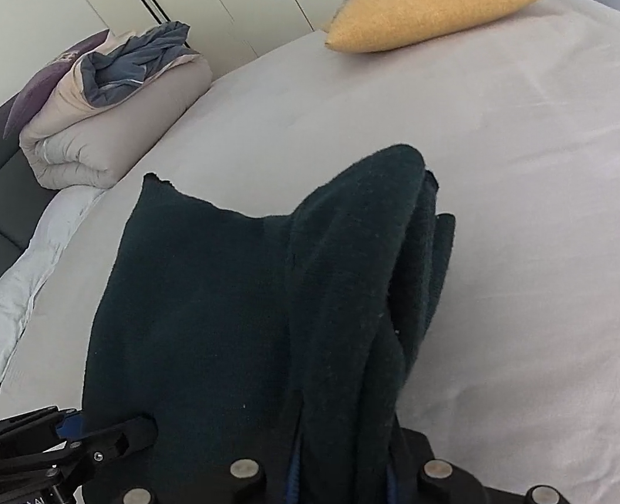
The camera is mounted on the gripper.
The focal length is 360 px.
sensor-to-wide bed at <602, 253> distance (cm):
16.1
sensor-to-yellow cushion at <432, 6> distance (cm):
46.2
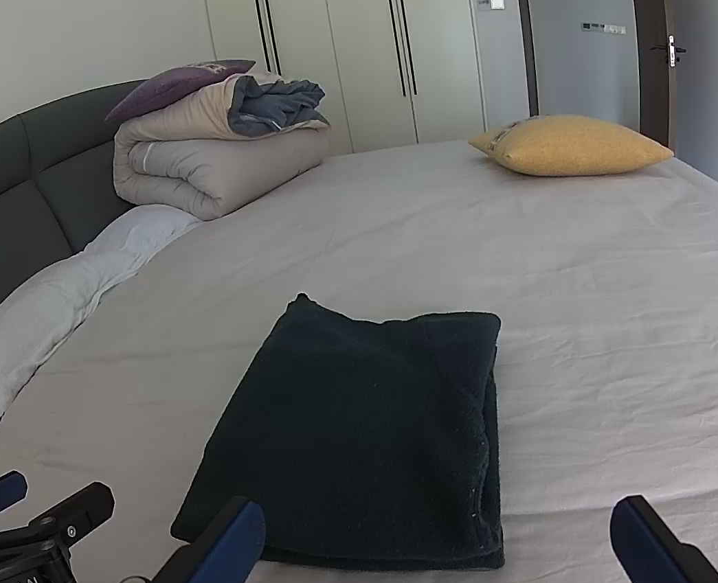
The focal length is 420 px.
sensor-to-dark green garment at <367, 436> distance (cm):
27.4
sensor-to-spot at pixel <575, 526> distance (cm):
20.6
